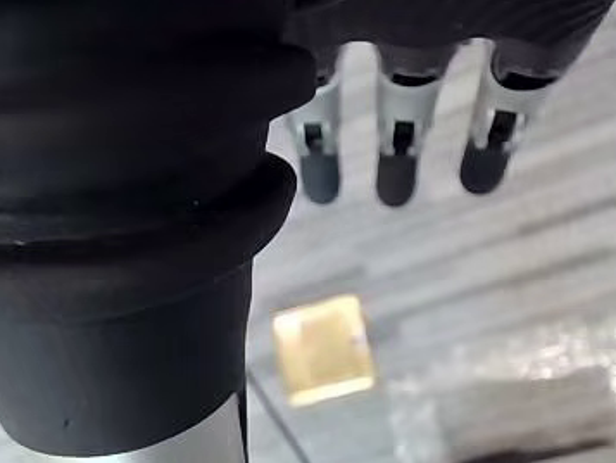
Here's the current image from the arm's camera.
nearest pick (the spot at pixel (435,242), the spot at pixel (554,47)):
The spot at pixel (554,47).
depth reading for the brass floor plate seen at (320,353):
0.66 m.
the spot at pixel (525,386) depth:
0.55 m.
